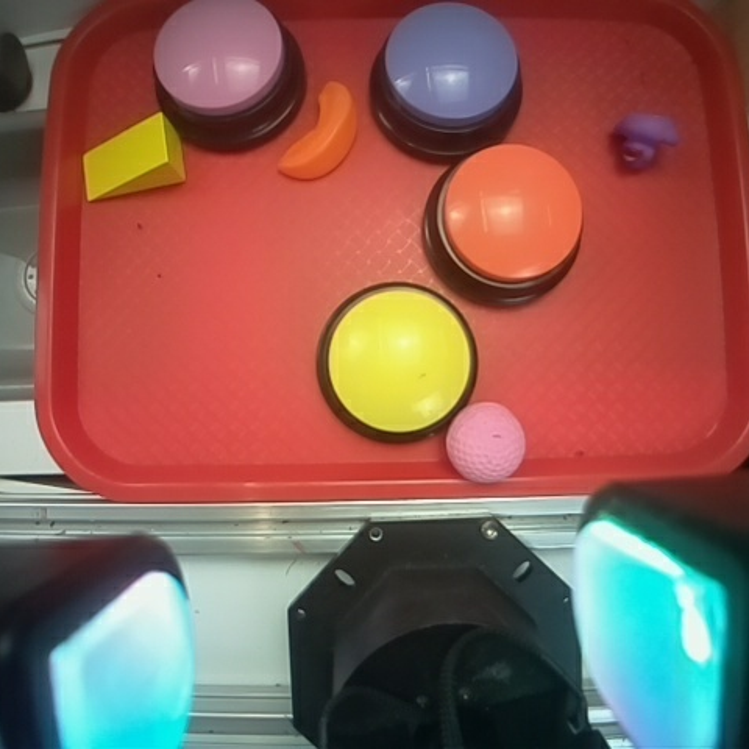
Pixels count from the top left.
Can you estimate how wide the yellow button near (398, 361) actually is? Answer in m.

0.083 meters or so.

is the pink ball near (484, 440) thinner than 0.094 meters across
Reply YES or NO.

YES.

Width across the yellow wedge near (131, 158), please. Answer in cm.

Close to 3.4 centimeters.

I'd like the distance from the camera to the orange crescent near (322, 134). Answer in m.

Roughly 0.277 meters from the viewpoint.

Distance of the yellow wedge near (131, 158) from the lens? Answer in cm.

It's 27.2 centimeters away.

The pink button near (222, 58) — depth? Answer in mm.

That's 255 millimeters.

